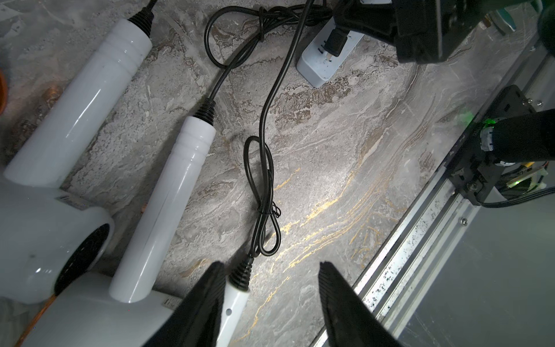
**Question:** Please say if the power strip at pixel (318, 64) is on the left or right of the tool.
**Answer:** Right.

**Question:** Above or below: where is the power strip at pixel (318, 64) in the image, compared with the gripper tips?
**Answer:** In the image, the power strip at pixel (318, 64) is above the gripper tips.

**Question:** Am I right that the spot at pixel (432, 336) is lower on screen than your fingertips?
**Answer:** Yes.

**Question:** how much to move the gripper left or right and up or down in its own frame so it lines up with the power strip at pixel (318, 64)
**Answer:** It's 54 millimetres right and 82 millimetres up in the gripper's frame.

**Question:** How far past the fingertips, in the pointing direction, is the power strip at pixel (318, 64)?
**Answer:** Looks like 194 millimetres.

